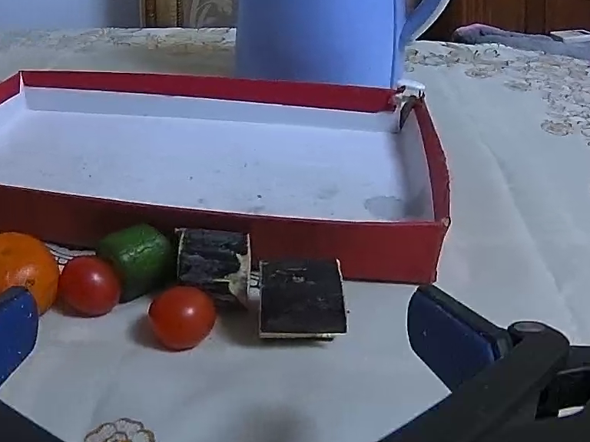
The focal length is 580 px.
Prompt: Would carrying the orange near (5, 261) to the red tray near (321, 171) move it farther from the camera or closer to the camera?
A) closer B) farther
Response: B) farther

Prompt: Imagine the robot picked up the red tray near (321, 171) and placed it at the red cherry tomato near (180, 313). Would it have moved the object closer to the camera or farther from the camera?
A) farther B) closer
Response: B) closer

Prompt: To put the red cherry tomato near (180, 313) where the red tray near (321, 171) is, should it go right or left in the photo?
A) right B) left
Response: A) right

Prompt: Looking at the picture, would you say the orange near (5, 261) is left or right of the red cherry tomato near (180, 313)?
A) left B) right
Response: A) left

